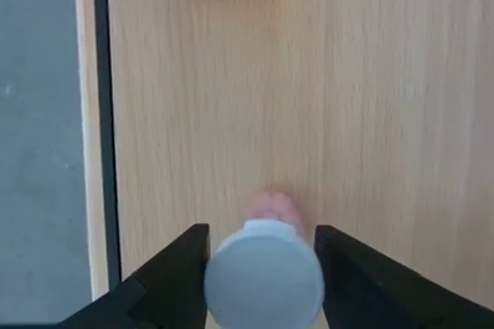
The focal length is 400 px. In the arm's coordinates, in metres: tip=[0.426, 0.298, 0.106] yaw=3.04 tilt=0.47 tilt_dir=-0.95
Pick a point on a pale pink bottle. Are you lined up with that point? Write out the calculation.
Pale pink bottle: at (263, 286)
Spot straight below the gripper: (264, 242)
Offset right in the image ≈ 0.006 m
Offset up in the image ≈ -0.005 m
Image right, in the arm's axes = (cos(yaw), sin(yaw)) = (cos(3.04), sin(3.04)) = (-0.995, 0.101)
Image up, in the arm's axes = (-sin(yaw), cos(yaw)) = (-0.101, -0.995)
Move = offset right × image right + offset up × image up = 0.006 × (-0.995, 0.101) + (-0.005) × (-0.101, -0.995) = (-0.005, 0.006) m
Goal = tip + move = (0.426, 0.298) + (-0.005, 0.006) = (0.421, 0.304) m
Length of the move = √((-0.005)² + 0.006²) = 0.008 m
Lined up (within 0.02 m)? 0.008 < 0.02, so yes
